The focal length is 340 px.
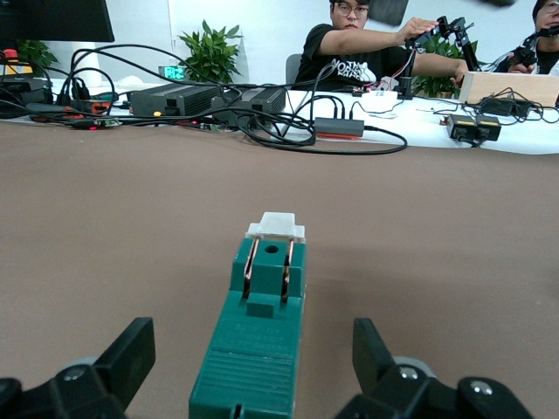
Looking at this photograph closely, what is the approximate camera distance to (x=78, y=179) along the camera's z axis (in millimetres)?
418

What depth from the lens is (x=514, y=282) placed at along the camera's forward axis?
260 mm

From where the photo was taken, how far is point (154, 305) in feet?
0.750

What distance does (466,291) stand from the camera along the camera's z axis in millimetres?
249

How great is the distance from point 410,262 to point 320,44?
4.800 feet

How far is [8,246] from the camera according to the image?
28.5 centimetres

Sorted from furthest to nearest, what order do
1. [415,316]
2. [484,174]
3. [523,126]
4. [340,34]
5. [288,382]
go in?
[340,34]
[523,126]
[484,174]
[415,316]
[288,382]

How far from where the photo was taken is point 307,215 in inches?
13.82

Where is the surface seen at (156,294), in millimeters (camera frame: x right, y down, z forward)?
(-88, 57, 238)

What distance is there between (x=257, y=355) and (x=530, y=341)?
0.173 metres

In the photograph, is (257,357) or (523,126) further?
(523,126)

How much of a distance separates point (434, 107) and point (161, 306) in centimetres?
99.8

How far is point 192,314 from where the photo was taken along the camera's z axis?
221mm

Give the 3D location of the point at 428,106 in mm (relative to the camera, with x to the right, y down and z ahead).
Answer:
(441, -324, 1014)

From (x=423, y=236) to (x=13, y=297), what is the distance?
1.084 feet

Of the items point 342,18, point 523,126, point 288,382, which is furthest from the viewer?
point 342,18

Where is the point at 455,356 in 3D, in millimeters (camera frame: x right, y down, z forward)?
(102, 84, 197)

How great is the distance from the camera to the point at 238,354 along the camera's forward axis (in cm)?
15.9

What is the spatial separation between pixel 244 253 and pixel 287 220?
0.150ft

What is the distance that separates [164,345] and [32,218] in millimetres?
229

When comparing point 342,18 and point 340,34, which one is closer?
point 340,34

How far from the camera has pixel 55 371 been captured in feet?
0.593
